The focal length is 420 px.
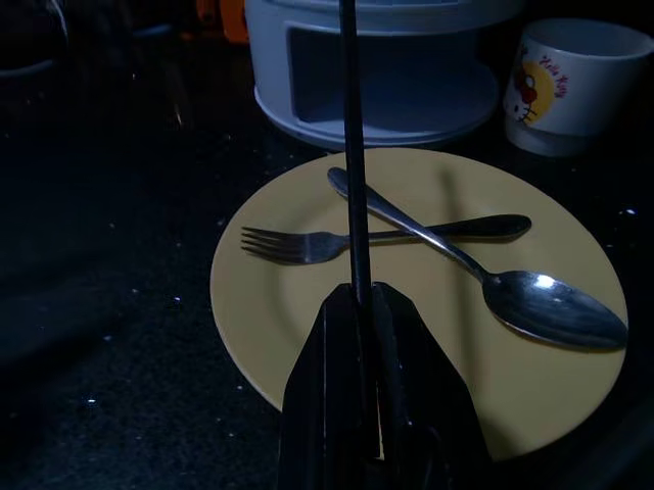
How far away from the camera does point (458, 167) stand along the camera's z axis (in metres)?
0.289

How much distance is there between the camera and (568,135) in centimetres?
30.4

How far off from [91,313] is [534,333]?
225mm

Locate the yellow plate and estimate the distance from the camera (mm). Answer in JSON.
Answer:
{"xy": [434, 304], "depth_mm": 219}

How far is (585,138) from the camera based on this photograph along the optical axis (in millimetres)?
309

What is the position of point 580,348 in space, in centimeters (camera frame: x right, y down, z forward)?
(11.5, 5.1, 18.6)

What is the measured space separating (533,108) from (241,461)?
29.7 cm

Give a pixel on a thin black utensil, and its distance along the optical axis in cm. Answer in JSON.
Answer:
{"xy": [353, 154], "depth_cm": 11.7}

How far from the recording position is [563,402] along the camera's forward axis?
0.547ft

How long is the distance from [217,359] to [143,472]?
0.054 meters

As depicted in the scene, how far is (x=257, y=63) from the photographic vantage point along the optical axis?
0.351 meters

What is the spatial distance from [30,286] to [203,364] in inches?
4.75

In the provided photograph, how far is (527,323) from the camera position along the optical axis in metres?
0.198

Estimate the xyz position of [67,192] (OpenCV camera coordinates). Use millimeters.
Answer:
(-190, -31, 307)

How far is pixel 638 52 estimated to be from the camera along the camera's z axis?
288mm

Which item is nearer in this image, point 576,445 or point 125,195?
point 576,445

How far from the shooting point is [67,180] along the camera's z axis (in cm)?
31.9

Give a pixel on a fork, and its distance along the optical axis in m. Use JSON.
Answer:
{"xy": [296, 245], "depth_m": 0.248}

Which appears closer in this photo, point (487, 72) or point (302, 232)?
point (302, 232)
